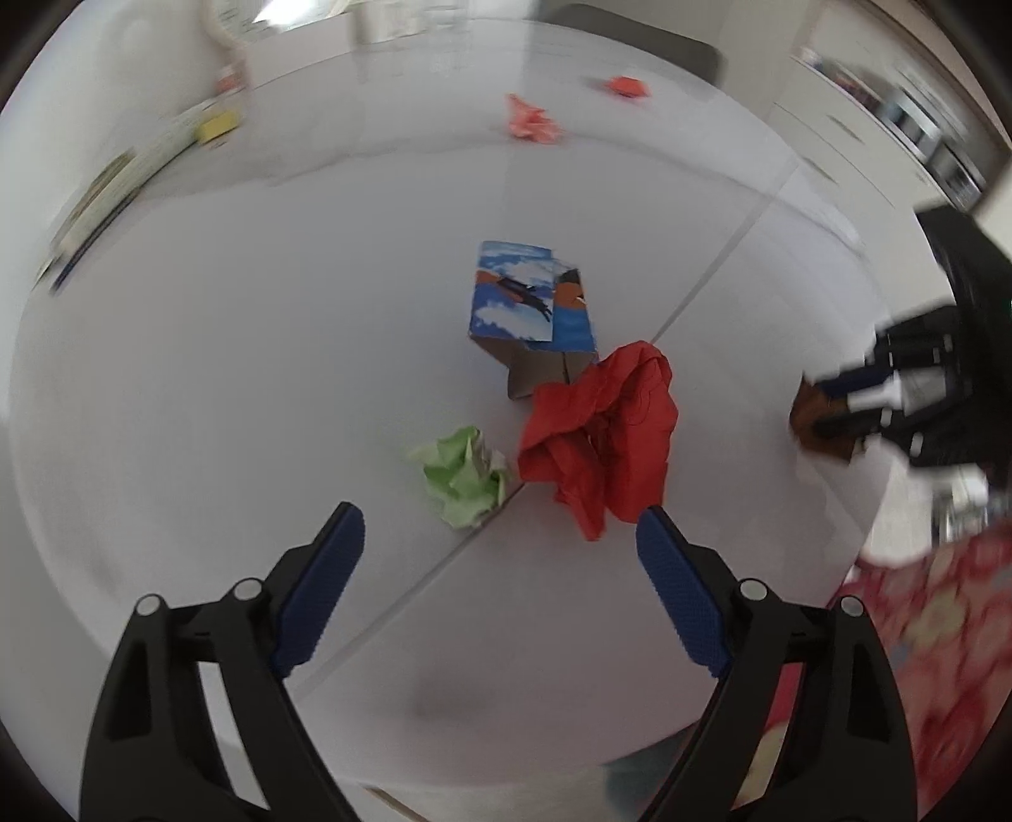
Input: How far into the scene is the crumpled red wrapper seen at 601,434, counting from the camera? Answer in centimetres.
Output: 14.8 centimetres
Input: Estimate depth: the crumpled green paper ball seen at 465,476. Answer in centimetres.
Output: 15.2 centimetres
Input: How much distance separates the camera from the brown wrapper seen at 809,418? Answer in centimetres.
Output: 16.7 centimetres
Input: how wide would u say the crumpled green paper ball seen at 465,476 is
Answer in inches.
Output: 1.5 inches
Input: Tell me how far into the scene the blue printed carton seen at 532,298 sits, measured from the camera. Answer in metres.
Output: 0.141 metres
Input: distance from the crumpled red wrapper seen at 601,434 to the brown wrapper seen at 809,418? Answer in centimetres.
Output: 13.6 centimetres
